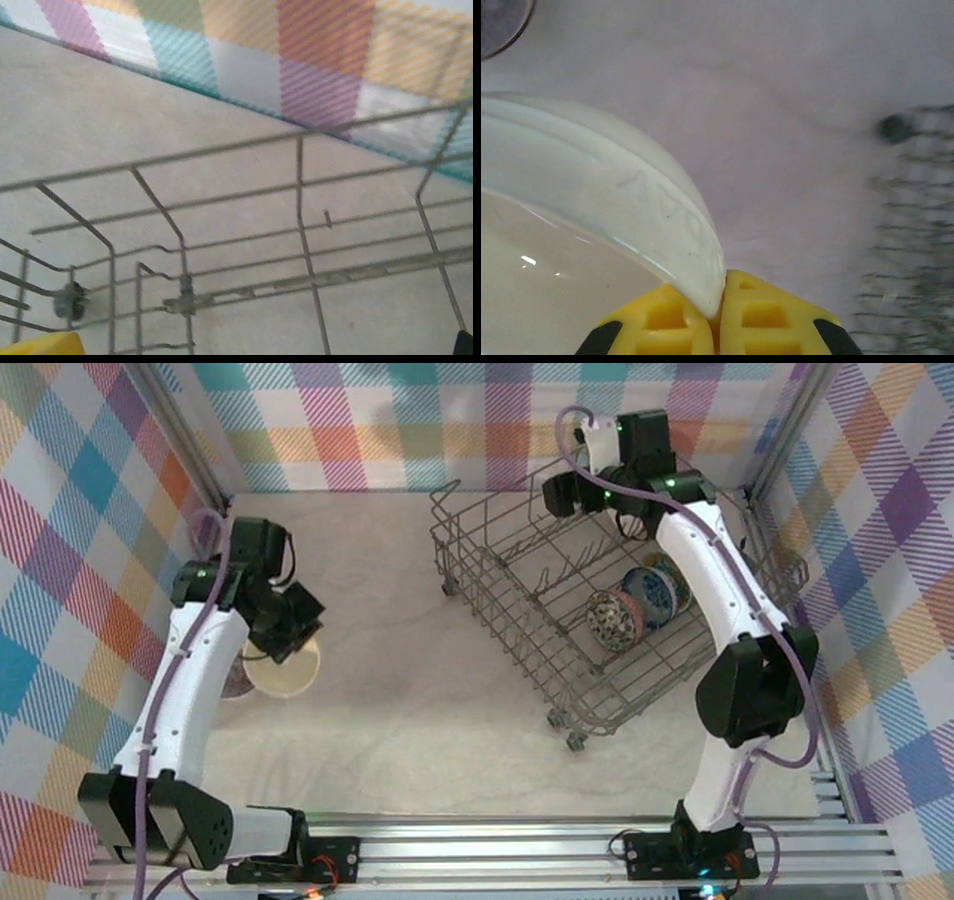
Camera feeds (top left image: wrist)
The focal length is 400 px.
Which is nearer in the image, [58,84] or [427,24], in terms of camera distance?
[427,24]

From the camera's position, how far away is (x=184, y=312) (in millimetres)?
352

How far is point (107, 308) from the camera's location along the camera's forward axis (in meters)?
0.381

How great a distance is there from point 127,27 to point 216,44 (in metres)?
0.127

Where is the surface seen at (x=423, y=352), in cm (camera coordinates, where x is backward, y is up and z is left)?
(-32.2, -15.0, -16.1)

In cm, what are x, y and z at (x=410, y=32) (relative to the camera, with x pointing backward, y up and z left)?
(-32.4, 11.8, -14.3)

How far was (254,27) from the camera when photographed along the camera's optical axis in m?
0.404

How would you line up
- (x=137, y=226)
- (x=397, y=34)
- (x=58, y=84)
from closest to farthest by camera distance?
(x=397, y=34) < (x=137, y=226) < (x=58, y=84)

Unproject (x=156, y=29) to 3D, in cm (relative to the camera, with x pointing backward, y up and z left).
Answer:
(-48.1, 17.1, 9.3)

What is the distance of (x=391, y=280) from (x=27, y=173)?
421 mm

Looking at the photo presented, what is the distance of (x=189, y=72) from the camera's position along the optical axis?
0.514 m

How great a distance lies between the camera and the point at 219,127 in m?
0.479

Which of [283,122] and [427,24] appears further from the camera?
[283,122]

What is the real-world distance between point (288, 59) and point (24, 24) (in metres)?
0.424

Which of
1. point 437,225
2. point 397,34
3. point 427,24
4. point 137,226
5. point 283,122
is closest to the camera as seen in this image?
point 427,24

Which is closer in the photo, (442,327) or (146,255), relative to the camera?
(442,327)

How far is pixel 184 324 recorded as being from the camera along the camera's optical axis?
0.365 meters

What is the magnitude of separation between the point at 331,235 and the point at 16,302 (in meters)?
0.276

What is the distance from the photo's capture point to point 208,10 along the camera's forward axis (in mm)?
416

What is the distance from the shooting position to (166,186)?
44.7cm

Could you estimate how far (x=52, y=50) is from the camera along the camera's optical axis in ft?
1.943

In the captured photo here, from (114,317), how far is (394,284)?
25.9 centimetres

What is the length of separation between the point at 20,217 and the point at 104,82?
20.3cm
